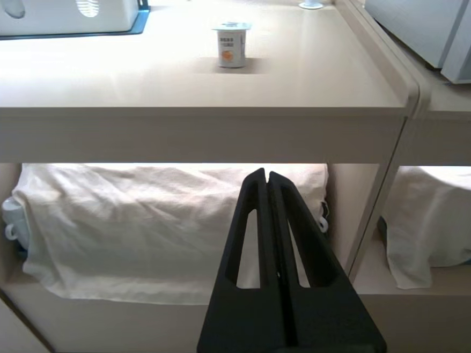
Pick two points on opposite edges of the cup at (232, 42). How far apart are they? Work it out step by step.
Actual span ≈ 6.7 cm
Endpoints: (232, 22), (232, 67)
Span in the image = 67 - 22 = 45 px
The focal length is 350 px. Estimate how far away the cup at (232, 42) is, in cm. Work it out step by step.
Distance = focal length × actual span / span in the image = 350 × 6.7 / 45 = 52.1 cm
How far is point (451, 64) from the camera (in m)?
0.504
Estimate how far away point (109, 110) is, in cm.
48.5
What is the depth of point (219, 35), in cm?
54.2
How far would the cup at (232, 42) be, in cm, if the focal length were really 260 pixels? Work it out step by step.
Distance = focal length × actual span / span in the image = 260 × 6.7 / 45 = 38.7 cm
